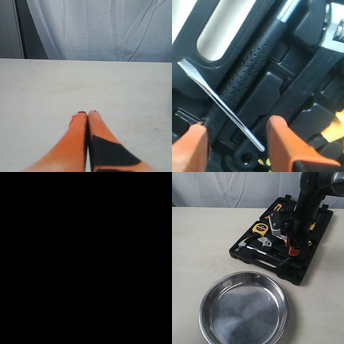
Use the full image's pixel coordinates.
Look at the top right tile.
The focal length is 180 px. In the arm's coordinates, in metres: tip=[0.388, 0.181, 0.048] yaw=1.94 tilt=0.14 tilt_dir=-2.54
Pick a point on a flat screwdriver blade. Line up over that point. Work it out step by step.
Flat screwdriver blade: pixel (215, 98)
Going straight down, the gripper lands at: (241, 113)
Error right in the picture: about -0.019 m
Error up in the picture: about 0.015 m
Picture right, in the arm's axes = (cos(yaw), sin(yaw)) = (cos(1.94), sin(1.94)) = (-0.361, 0.933)
Picture up, in the arm's axes = (-sin(yaw), cos(yaw)) = (-0.933, -0.361)
Move = error right * picture right + error up * picture up = -0.019 * (-0.361, 0.933) + 0.015 * (-0.933, -0.361) = (-0.007, -0.023) m
New position = tip + move = (0.388, 0.181) + (-0.007, -0.023) = (0.381, 0.158) m
Length of the move = sqrt((-0.007)^2 + (-0.023)^2) = 0.024 m
Lined up already (within 0.02 m)? 0.024 >= 0.02, so no
